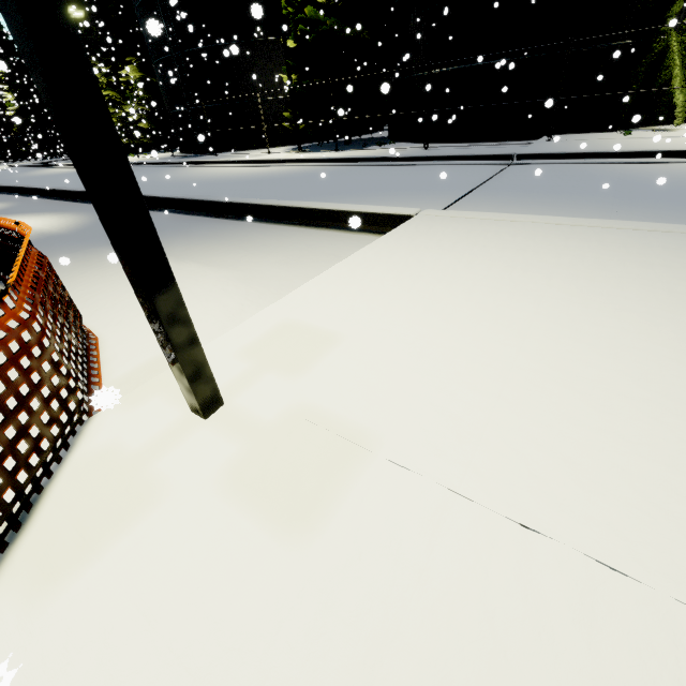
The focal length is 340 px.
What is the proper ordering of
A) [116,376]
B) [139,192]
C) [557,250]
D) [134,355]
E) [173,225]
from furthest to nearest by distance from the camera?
[173,225]
[557,250]
[134,355]
[116,376]
[139,192]

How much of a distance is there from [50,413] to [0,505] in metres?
0.58

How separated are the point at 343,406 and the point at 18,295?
7.34 feet

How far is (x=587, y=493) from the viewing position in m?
1.75

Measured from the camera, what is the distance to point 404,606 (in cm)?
143

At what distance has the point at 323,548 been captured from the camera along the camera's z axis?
164 cm

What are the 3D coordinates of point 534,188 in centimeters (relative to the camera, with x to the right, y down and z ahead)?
(464, -376, 832)

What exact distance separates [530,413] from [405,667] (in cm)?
155

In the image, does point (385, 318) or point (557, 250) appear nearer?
point (385, 318)

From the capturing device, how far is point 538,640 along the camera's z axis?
1.30 meters

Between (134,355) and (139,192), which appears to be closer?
(139,192)

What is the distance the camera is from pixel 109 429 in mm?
2449

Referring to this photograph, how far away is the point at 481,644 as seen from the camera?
1313 mm

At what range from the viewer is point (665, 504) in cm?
167

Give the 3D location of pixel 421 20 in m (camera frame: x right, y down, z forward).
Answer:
(3.64, -14.89, 15.85)

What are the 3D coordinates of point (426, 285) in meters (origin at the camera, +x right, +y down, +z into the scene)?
(0.93, -0.65, 3.86)

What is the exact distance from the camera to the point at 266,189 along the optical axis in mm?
11680

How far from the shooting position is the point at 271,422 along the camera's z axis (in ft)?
7.72

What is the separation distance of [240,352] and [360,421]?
4.59 ft

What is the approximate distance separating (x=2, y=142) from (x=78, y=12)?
41633 millimetres

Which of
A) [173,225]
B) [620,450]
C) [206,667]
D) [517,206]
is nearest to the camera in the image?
[206,667]

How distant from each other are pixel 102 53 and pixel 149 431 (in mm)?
43048

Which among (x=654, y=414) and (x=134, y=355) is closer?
(x=654, y=414)
